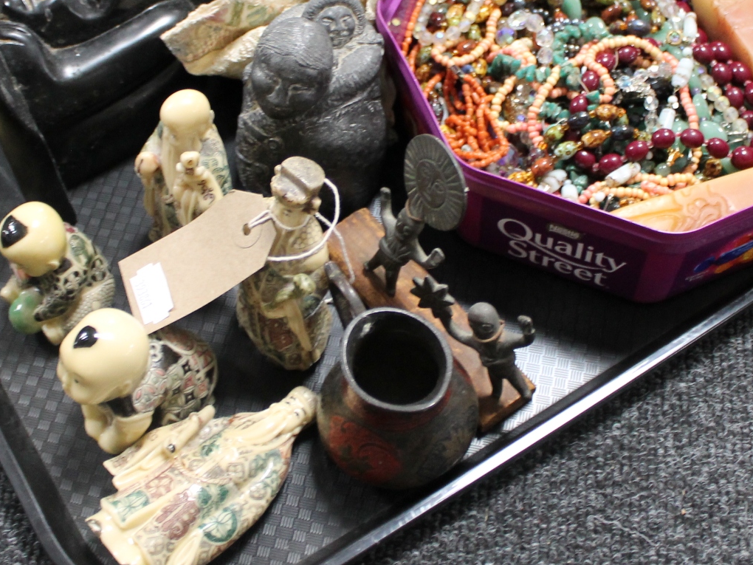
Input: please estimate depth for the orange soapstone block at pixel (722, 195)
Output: Approximately 662 millimeters
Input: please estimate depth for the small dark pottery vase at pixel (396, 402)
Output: Approximately 615 millimeters
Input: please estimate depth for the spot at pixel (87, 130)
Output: Approximately 705 millimeters
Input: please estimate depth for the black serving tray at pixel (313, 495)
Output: Approximately 632 millimeters
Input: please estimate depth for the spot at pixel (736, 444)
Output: Approximately 668 millimeters
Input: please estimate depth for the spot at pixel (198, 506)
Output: Approximately 595 millimeters
